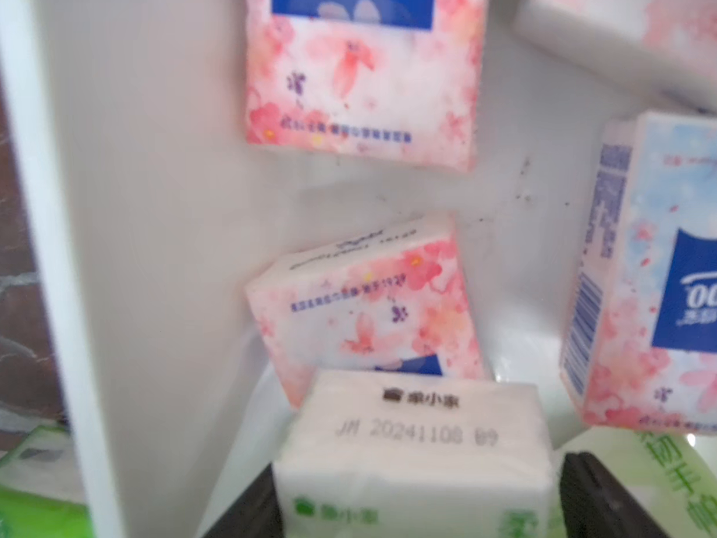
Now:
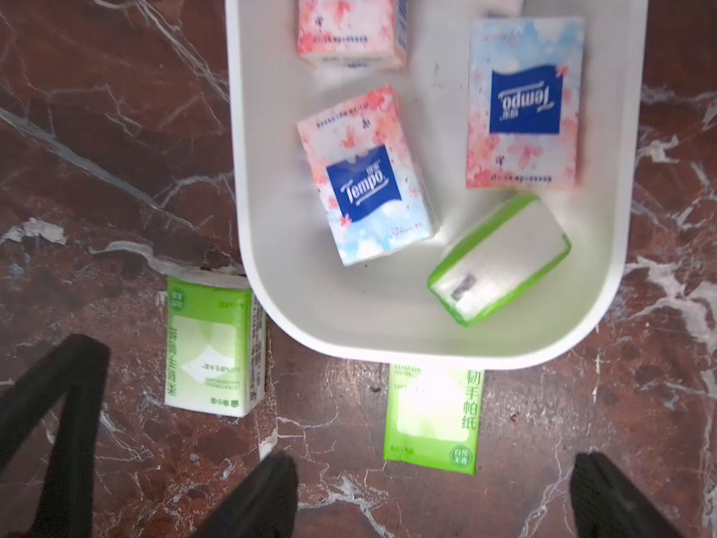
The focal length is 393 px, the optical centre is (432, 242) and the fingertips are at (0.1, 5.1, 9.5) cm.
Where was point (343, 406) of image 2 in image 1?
out of view
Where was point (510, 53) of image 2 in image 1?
out of view
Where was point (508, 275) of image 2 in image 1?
out of view
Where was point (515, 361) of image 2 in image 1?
out of view
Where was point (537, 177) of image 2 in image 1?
out of view
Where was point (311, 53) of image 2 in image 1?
[277, 145]
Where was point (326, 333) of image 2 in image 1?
out of view
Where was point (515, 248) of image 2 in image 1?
out of view
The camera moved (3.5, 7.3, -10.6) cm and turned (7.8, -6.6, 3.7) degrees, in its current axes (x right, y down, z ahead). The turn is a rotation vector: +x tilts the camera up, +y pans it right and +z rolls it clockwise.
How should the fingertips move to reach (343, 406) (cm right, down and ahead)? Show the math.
Match in image 1: out of view, so can't triangulate
Depth ≈ 25.3 cm
Right of the camera ≈ -5.7 cm
Down from the camera ≈ 9.9 cm
Offset = (right, down, depth) − fingertips = (-5.7, 9.9, 25.3) − (0.1, 5.1, 9.5) = (-5.8, 4.8, 15.8) cm
Between the fingers? no
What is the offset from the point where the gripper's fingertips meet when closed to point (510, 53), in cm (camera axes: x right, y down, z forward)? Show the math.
Match in image 1: out of view, so can't triangulate
Depth ≈ 18.3 cm
Right of the camera ≈ 3.6 cm
Down from the camera ≈ -8.2 cm
Offset = (right, down, depth) − fingertips = (3.6, -8.2, 18.3) − (0.1, 5.1, 9.5) = (3.5, -13.3, 8.8) cm
Between the fingers? no
